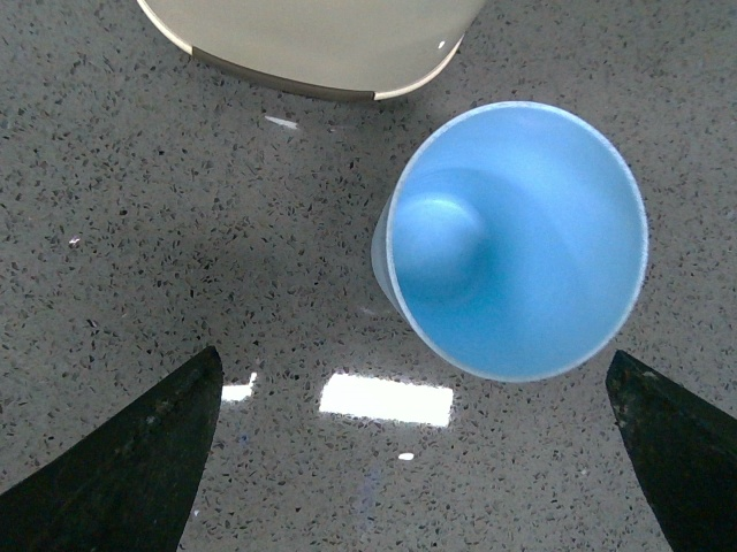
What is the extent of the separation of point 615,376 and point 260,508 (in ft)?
0.509

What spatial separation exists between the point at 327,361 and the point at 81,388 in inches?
3.84

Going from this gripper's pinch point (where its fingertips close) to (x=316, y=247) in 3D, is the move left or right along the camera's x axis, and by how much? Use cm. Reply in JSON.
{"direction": "left", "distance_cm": 3.2}

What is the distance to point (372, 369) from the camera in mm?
202

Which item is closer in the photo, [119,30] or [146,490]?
[146,490]

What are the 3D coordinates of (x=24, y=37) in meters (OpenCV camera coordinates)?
(-0.132, -0.095, 0.176)

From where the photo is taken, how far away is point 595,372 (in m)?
0.222

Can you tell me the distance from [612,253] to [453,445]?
0.373ft

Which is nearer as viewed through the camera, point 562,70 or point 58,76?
point 58,76

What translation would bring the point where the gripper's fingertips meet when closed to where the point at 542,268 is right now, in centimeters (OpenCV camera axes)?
(5.3, -2.4, 6.5)

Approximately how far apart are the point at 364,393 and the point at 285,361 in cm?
3.7

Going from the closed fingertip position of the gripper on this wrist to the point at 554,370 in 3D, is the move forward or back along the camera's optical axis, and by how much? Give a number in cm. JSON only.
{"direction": "forward", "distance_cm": 2.4}

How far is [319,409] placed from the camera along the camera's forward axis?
19.7cm

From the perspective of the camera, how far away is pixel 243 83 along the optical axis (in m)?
0.192

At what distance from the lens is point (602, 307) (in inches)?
5.39

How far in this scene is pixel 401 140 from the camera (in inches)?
8.05

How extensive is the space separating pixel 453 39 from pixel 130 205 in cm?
13.8

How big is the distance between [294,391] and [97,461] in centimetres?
13.1

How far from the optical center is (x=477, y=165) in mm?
167

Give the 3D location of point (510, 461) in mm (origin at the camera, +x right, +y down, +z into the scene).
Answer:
(67, 84, 214)

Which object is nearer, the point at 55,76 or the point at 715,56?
the point at 55,76

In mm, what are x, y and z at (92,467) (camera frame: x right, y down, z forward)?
(-39, 26, 65)

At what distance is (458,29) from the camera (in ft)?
0.499

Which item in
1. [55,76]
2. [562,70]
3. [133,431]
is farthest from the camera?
[562,70]

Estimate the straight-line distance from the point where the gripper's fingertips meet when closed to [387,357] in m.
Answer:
0.102

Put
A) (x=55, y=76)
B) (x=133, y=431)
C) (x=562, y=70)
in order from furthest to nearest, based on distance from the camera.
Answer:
(x=562, y=70)
(x=55, y=76)
(x=133, y=431)

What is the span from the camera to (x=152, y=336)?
0.185 meters
